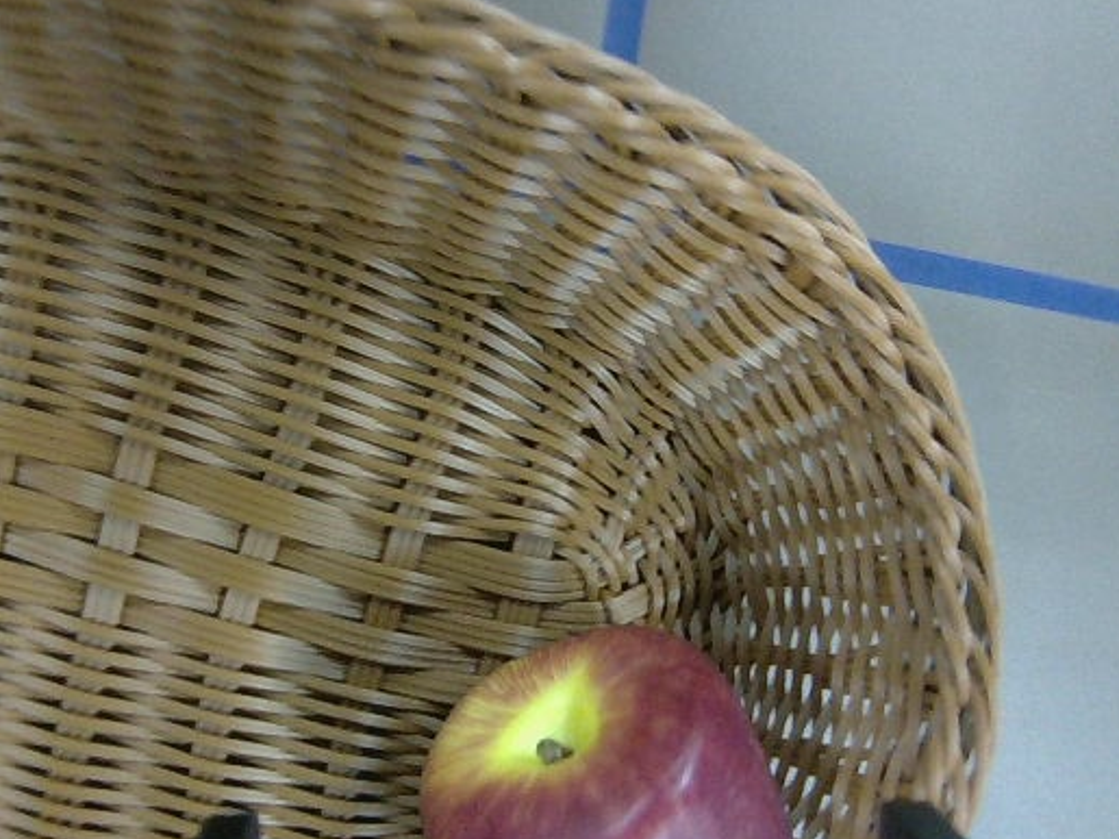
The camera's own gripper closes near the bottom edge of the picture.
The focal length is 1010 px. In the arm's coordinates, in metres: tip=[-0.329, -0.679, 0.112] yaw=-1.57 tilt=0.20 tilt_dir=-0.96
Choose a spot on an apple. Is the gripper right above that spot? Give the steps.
Apple: pixel (607, 820)
Where the gripper would land: (491, 722)
Gap right in the image ≈ 0.019 m
Gap up in the image ≈ -0.014 m
Image right, in the arm's axes = (cos(yaw), sin(yaw)) = (cos(-1.57), sin(-1.57)) = (0.001, -1.000)
Image up, in the arm's axes = (-sin(yaw), cos(yaw)) = (1.000, 0.001)
Move = gap right · image right + gap up · image up = 0.019 · (0.001, -1.000) + (-0.014) · (1.000, 0.001) = (-0.014, -0.019) m
Goal = tip + move = (-0.329, -0.679) + (-0.014, -0.019) = (-0.343, -0.698) m
Distance to move = √((-0.014)² + (-0.019)²) = 0.024 m
Lined up (within 0.02 m)? 0.024 ≥ 0.02, so no
